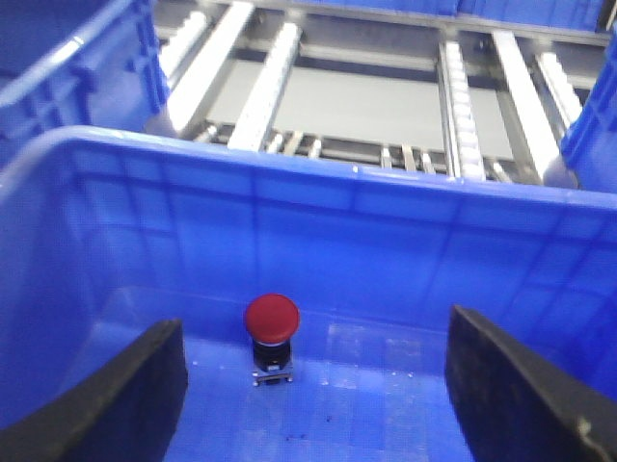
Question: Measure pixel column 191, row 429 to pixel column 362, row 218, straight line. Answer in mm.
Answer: Just about 198mm.

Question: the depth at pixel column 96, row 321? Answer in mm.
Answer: Looks like 402mm.

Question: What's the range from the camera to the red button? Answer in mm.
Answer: Estimated at 323mm.

